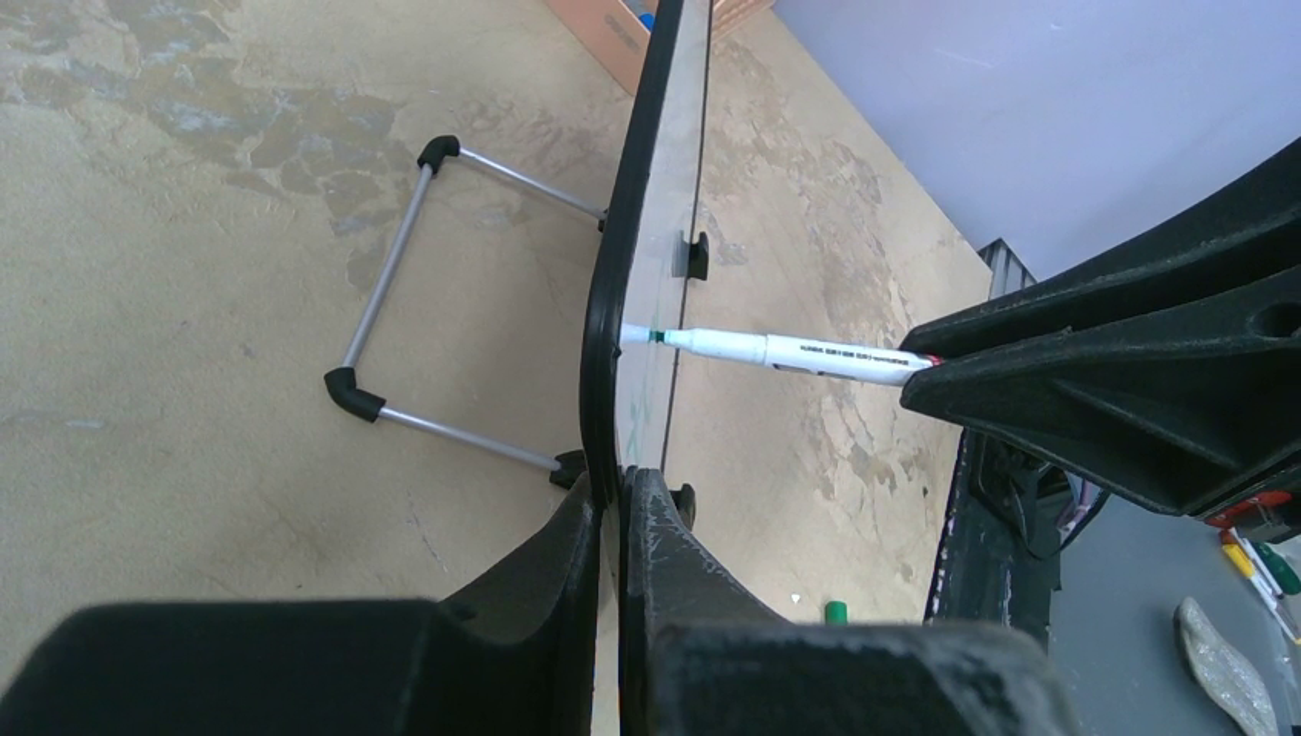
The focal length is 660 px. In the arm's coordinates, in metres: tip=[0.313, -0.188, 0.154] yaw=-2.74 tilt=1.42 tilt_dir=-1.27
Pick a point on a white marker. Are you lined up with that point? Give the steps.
White marker: pixel (787, 353)
Going straight down, the gripper lands at: (434, 606)
Gap right in the image ≈ 0.046 m
Gap up in the image ≈ 0.047 m
Image right, in the arm's axes = (cos(yaw), sin(yaw)) = (cos(-2.74), sin(-2.74)) = (-0.920, -0.391)
Image up, in the arm's axes = (-sin(yaw), cos(yaw)) = (0.391, -0.920)
Move = gap right · image right + gap up · image up = 0.046 · (-0.920, -0.391) + 0.047 · (0.391, -0.920) = (-0.024, -0.061) m
Target = tip + move = (0.313, -0.188) + (-0.024, -0.061) = (0.289, -0.249) m
Length of the move = √((-0.024)² + (-0.061)²) = 0.066 m
Lined up (within 0.02 m)? 0.066 ≥ 0.02, so no
